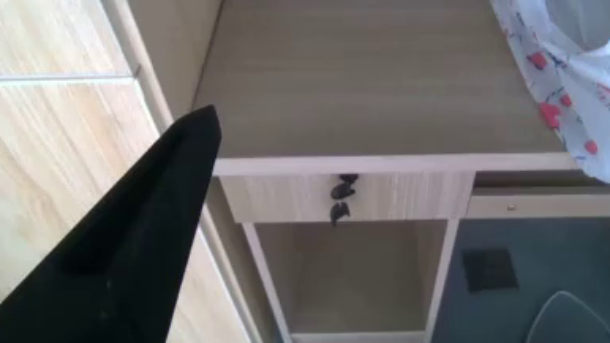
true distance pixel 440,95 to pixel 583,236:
30 inches
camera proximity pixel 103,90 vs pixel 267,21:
Pixel 103,90
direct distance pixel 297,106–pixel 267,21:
6 inches
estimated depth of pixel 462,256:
44 inches
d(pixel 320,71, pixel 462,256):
27 inches
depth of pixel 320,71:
23 inches
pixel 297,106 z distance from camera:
22 inches
